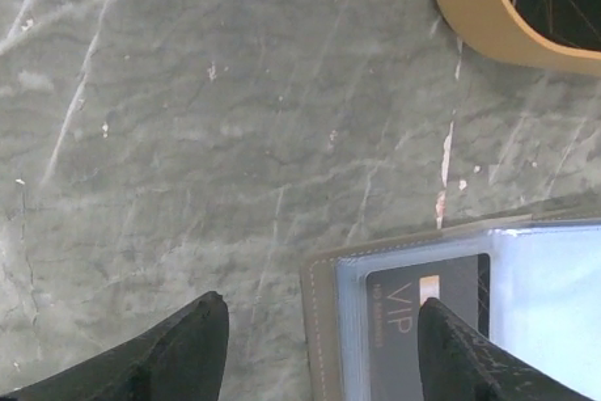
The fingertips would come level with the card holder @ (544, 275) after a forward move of 6 cm.
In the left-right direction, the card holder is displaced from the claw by 9 cm right.
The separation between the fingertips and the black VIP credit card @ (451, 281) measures 8 cm.
